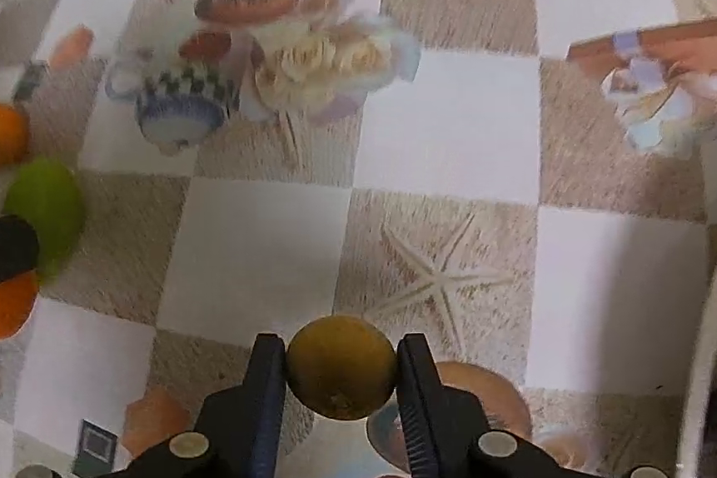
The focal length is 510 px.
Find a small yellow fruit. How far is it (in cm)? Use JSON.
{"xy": [339, 358], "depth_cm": 11.2}
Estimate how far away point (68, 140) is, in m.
0.224
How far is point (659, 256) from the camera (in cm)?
15.1
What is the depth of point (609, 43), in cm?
17.8
